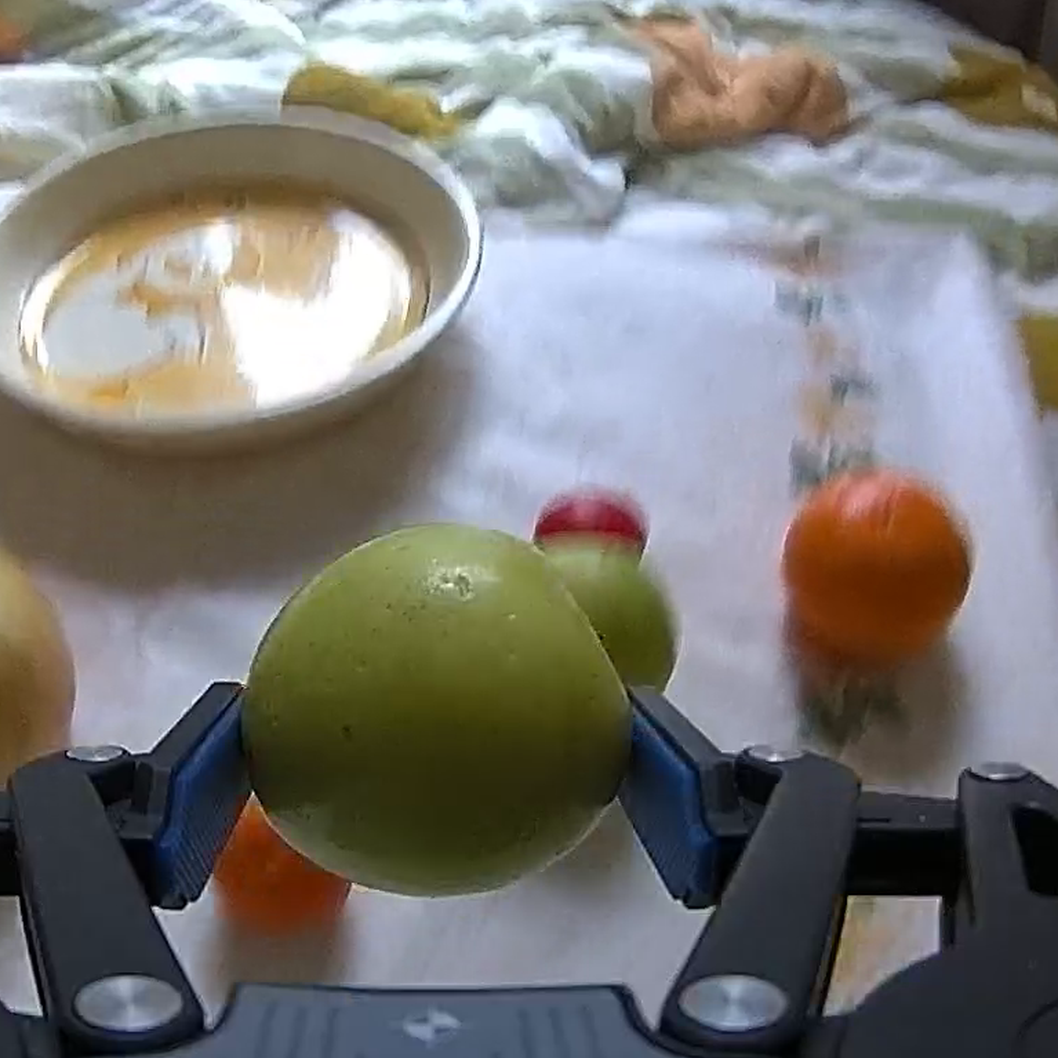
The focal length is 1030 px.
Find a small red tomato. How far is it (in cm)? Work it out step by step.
Pixel: (585, 513)
Endpoints: (541, 513), (646, 525)
Apparent span = √((646 − 541)² + (525 − 513)²) = 106 px
True span ≈ 3.1 cm
Distance = focal length × true span ÷ apparent span = 1030 × 3.1 ÷ 106 = 30.1 cm
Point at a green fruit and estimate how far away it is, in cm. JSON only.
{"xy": [431, 700], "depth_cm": 11.1}
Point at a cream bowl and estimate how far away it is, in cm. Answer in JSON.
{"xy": [362, 164], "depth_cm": 42.3}
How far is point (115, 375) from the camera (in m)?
0.357
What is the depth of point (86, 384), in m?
0.353
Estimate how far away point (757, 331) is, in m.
0.386
